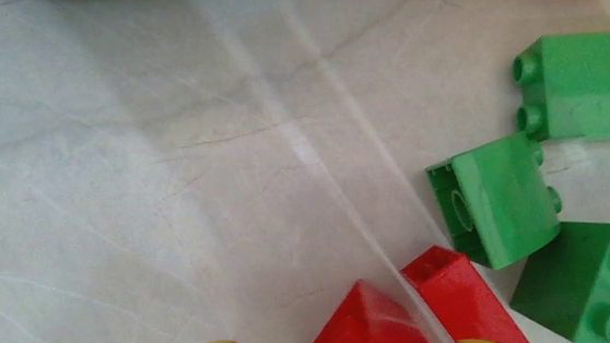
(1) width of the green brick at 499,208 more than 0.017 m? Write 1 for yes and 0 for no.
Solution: 1
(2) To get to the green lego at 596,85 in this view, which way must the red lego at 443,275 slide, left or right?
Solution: Right
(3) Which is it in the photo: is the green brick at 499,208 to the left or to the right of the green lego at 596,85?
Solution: Left
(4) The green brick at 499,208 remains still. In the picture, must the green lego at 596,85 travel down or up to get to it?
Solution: Down
